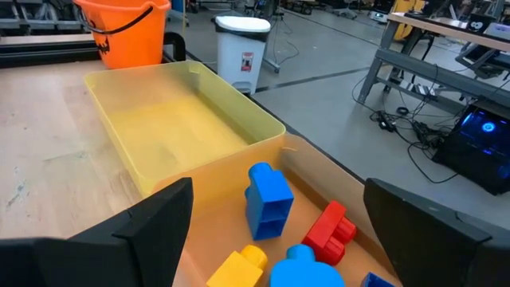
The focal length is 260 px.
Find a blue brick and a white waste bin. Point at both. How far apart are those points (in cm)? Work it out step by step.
Blue brick: pixel (268, 200), depth ≈ 23.9 cm
White waste bin: pixel (243, 51), depth ≈ 207.3 cm
Gap across the image ≈ 81.1 cm
Depth gap = 207.3 - 23.9 = 183.4 cm
Total distance = sqrt(gap across the image^2 + depth gap^2) = sqrt(81.1^2 + 183.4^2) = 200.5 cm
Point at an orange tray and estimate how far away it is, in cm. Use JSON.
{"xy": [319, 179], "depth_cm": 31.1}
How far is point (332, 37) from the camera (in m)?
4.510
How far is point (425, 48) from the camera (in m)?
2.901
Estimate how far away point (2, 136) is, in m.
0.339
